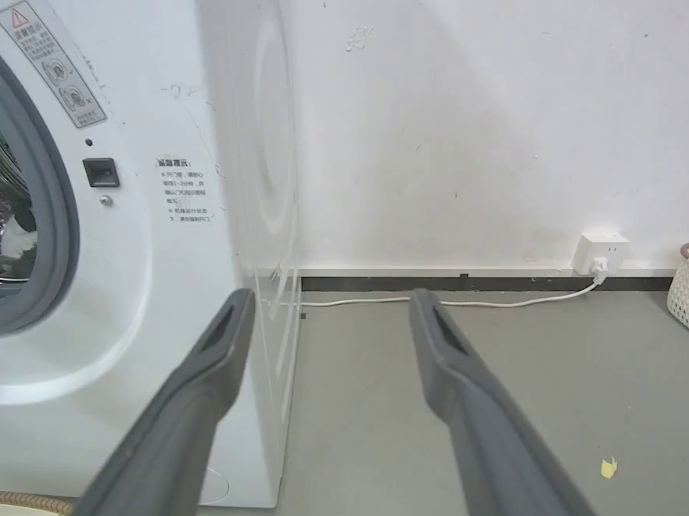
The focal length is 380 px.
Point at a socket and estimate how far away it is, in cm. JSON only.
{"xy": [600, 245], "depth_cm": 85.7}
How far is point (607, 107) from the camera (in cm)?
72.8
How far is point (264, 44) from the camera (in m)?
0.412
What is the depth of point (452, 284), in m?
0.940
